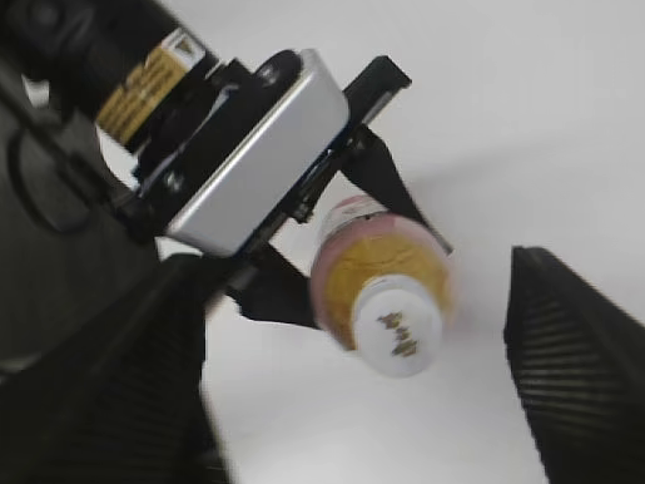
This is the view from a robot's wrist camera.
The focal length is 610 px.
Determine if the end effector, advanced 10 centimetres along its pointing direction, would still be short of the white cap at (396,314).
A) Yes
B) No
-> B
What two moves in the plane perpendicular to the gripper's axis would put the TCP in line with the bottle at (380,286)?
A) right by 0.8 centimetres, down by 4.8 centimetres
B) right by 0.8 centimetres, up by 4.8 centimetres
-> A
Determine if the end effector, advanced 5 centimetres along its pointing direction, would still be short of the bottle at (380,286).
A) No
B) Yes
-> B
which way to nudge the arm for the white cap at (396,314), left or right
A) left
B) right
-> B
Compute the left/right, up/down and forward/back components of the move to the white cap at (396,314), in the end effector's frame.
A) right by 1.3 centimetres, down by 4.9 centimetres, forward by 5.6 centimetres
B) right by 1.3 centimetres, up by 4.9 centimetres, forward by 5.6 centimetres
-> A
